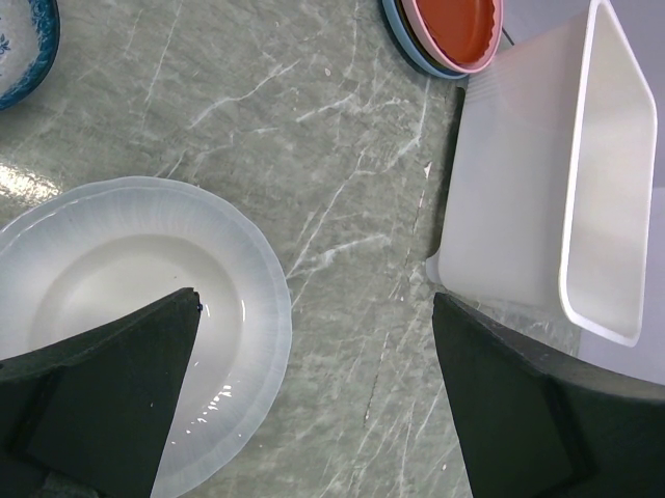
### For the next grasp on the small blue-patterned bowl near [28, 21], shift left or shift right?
left

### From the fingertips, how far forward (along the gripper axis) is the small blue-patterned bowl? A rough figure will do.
around 16cm

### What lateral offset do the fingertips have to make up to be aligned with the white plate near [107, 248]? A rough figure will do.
13cm to the left

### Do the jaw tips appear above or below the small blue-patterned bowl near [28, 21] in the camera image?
below

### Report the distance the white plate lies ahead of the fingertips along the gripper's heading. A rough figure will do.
around 8cm

